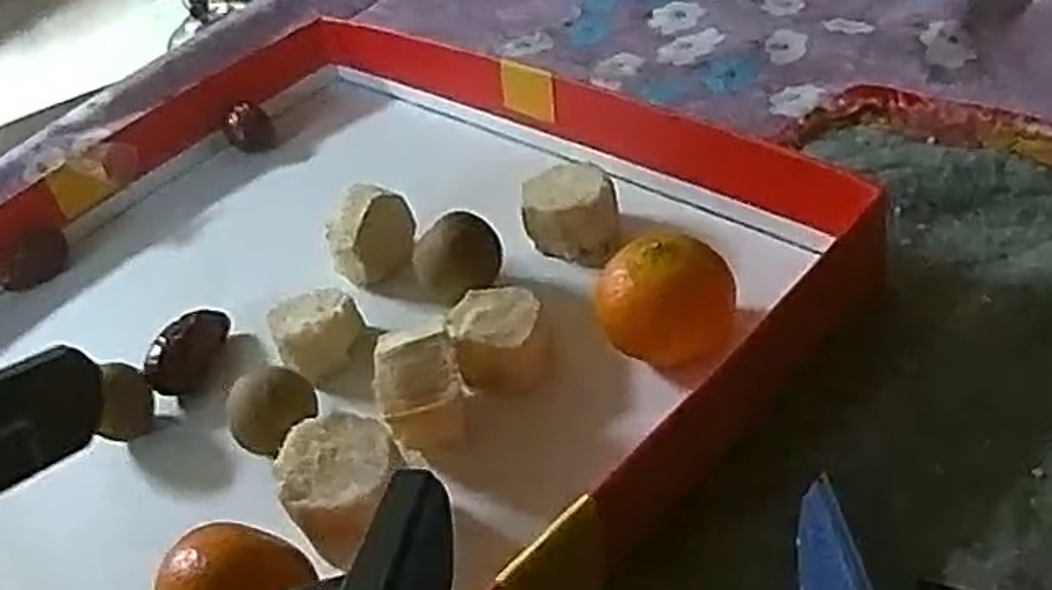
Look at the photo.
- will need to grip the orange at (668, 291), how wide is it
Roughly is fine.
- 0.03 m
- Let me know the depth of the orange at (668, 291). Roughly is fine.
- Looks like 0.23 m.
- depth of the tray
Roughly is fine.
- Looks like 0.21 m.
